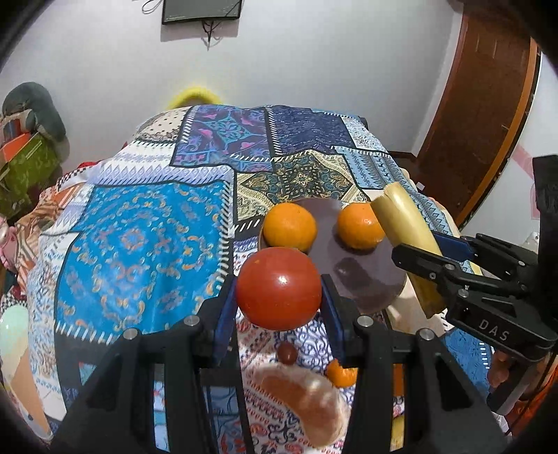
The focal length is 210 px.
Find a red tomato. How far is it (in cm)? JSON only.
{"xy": [279, 288], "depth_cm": 9.3}
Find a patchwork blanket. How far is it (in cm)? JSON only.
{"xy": [140, 227], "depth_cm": 22.5}
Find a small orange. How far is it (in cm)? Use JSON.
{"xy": [342, 374], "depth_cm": 15.1}
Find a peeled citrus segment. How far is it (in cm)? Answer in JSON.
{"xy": [300, 402], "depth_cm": 14.0}
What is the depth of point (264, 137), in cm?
46.2
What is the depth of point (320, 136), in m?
0.46
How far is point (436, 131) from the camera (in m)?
1.52
